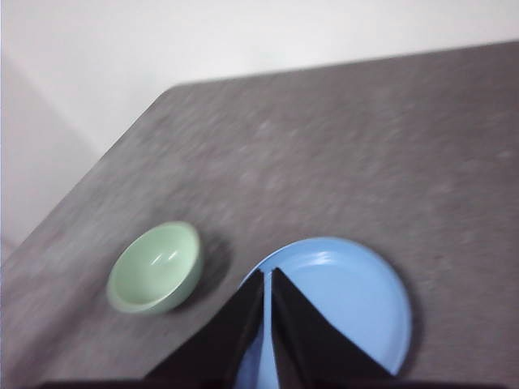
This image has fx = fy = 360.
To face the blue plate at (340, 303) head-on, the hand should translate 3.3 inches right and 7.5 inches down.
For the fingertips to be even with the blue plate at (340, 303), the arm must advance 9.2 inches.
